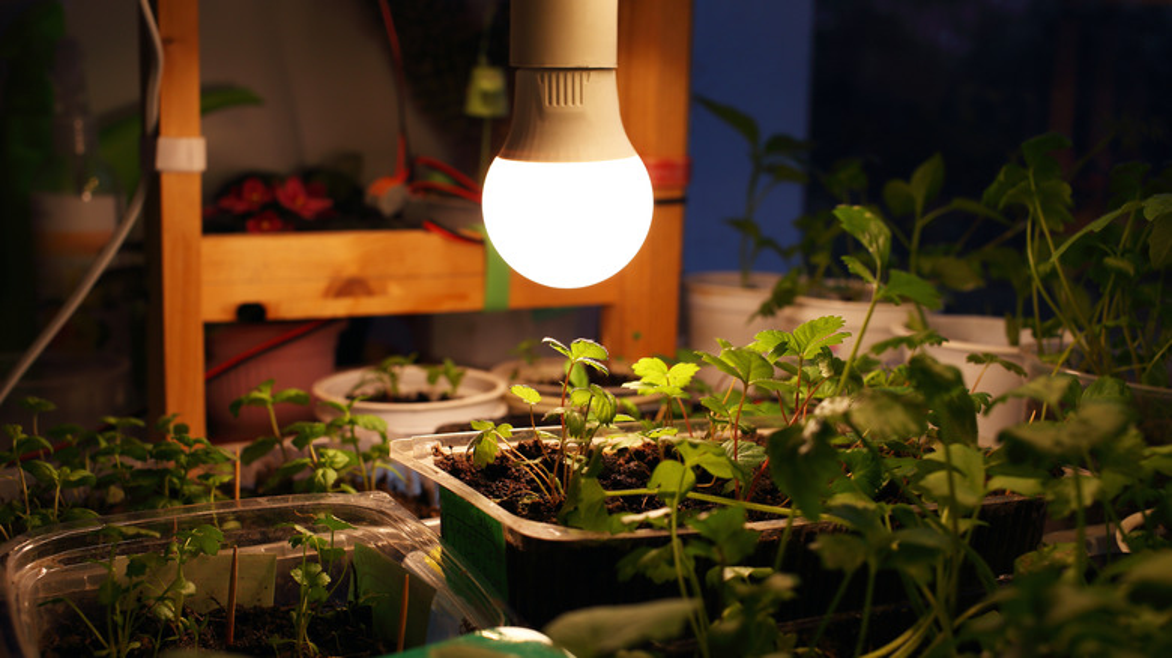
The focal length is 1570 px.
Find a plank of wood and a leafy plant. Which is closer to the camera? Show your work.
Plank of wood: pixel (361, 275), depth ~ 90.7 cm
Leafy plant: pixel (1096, 263), depth ~ 74.2 cm
Depths: 74.2 < 90.7
Closer: leafy plant
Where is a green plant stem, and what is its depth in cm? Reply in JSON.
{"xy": [708, 501], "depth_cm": 61.8}
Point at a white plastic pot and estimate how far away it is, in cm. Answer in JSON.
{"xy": [418, 415], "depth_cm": 86.8}
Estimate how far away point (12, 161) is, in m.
1.062
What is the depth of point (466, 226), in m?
0.939
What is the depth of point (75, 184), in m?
1.079
